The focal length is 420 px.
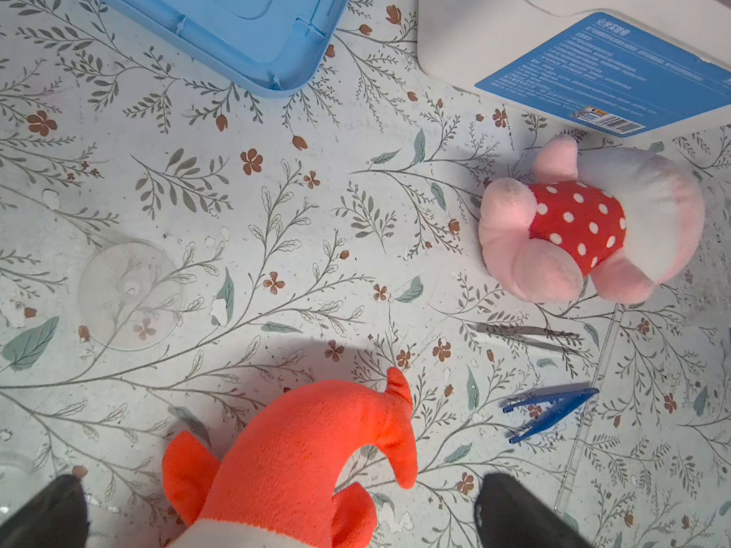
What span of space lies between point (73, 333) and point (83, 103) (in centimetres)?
13.0

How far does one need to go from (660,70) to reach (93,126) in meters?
0.387

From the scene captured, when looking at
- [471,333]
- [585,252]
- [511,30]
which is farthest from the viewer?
[471,333]

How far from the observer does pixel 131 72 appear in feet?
0.788

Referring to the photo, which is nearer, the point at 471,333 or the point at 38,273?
the point at 38,273

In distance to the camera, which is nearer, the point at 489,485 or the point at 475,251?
the point at 489,485

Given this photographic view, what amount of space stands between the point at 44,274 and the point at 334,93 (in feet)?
0.747

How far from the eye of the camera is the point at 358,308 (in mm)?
311

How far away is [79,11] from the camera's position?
22.7 centimetres

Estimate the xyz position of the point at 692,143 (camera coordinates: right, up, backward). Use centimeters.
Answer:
(35.8, 13.9, -54.5)

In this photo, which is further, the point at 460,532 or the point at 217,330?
the point at 460,532

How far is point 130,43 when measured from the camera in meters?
0.242

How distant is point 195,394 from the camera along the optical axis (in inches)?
9.77

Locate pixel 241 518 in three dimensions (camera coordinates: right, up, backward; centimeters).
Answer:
(-6.0, -10.9, -19.6)

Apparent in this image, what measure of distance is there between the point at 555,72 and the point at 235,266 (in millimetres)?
272

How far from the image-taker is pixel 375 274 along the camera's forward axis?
1.051 feet

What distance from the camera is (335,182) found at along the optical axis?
1.015 feet

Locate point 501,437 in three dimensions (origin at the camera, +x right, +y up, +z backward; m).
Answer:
(0.105, -0.123, -0.370)

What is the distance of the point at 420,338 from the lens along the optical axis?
0.337 meters

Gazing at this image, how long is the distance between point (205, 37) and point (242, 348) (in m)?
0.196

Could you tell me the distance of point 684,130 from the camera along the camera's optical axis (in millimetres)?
433

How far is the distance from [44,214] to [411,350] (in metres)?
0.261

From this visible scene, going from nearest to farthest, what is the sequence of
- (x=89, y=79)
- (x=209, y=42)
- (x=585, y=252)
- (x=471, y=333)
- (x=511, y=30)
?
(x=89, y=79)
(x=209, y=42)
(x=511, y=30)
(x=585, y=252)
(x=471, y=333)
